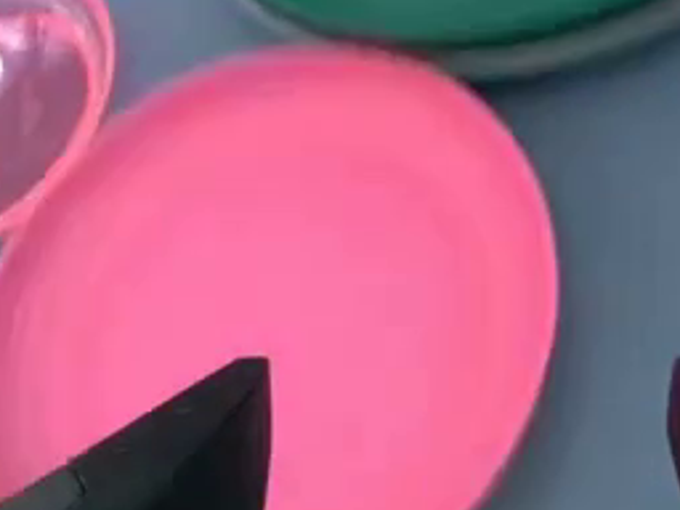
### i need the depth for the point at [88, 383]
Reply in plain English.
The distance between the camera and the point at [88, 383] comes out to 299 mm.

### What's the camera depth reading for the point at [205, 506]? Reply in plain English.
The distance from the camera to the point at [205, 506] is 82 mm.

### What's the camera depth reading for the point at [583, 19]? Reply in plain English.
In camera coordinates, the point at [583, 19] has a depth of 280 mm.

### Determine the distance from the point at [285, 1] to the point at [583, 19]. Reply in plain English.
Measured in 3D, the distance from the point at [285, 1] to the point at [583, 19] is 113 mm.

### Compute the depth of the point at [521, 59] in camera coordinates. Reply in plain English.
The point at [521, 59] lies at roughly 289 mm from the camera.

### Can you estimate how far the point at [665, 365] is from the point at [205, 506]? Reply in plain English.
The segment joining the point at [205, 506] and the point at [665, 365] has a length of 189 mm.

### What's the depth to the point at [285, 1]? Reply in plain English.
Looking through the camera, the point at [285, 1] is about 328 mm away.

